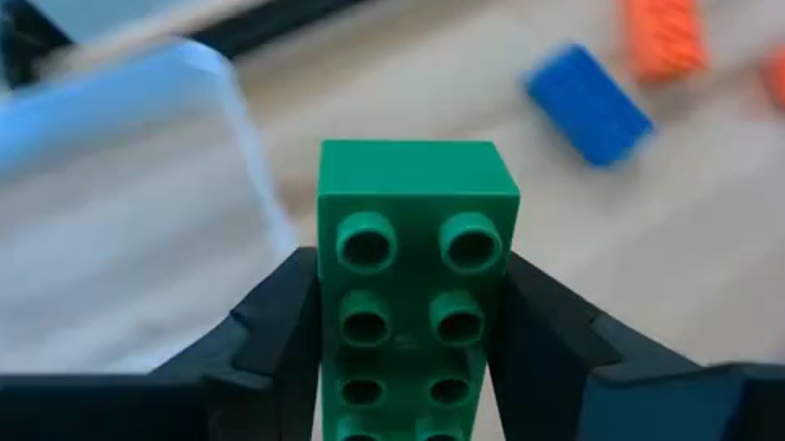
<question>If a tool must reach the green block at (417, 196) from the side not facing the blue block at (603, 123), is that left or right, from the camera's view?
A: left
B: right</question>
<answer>A: left</answer>
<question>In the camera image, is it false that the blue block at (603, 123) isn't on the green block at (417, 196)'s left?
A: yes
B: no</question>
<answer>B: no</answer>
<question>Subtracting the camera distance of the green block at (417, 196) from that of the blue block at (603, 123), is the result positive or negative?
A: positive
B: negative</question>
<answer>A: positive</answer>
